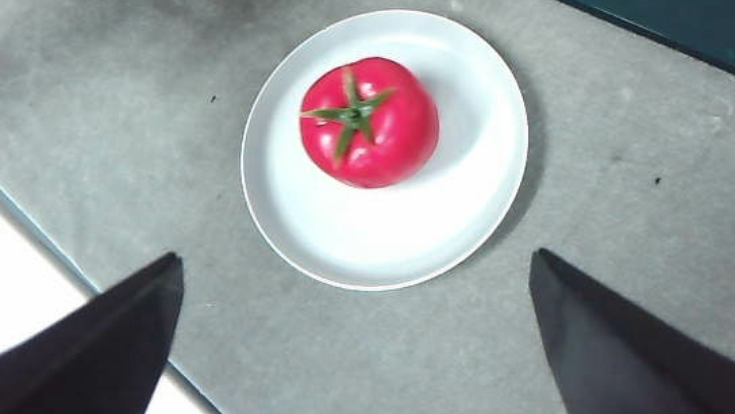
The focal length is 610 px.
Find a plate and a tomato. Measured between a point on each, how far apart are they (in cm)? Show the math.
Plate: at (454, 207), depth ≈ 36.6 cm
Tomato: at (368, 122), depth ≈ 34.6 cm
Gap in the image plane ≈ 7.3 cm
Depth gap = 36.6 − 34.6 = 2.0 cm
Total distance = √(gap in the image plane² + depth gap²) = √(7.3² + 2.0²) = 7.6 cm
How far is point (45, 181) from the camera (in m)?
0.47
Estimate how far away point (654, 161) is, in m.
0.34
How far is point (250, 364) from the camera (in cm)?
37.1
